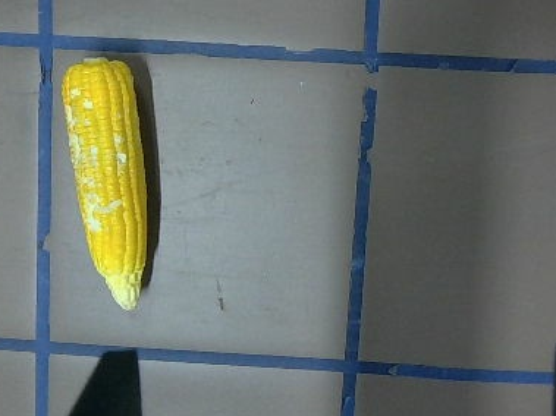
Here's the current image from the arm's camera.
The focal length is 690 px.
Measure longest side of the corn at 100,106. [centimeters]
around 18.1 centimeters

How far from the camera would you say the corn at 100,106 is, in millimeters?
around 462 millimeters

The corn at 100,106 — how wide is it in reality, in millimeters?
around 45 millimeters

